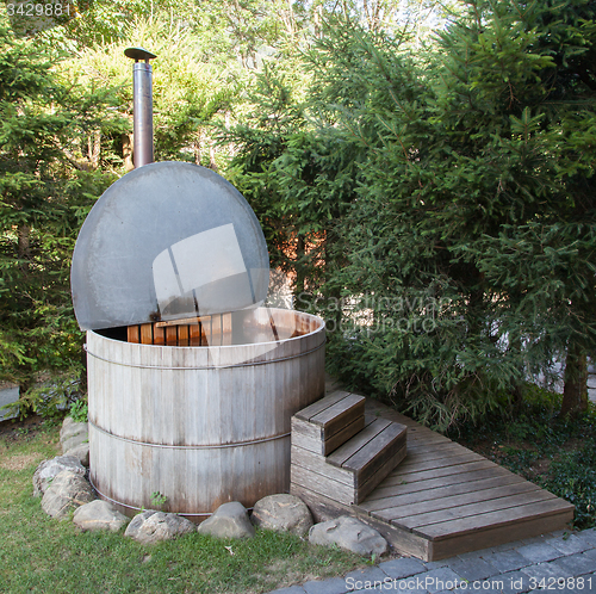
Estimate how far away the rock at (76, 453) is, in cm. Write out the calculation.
Edge pixels: (64, 453), (89, 453)
True size ≈ 24.2 cm
Size in pixels = 89 - 64 = 25 px
Focal length ≈ 480 px
Depth = focal length × true size / size in pixels = 480 × 24.2 / 25 = 464.6 cm
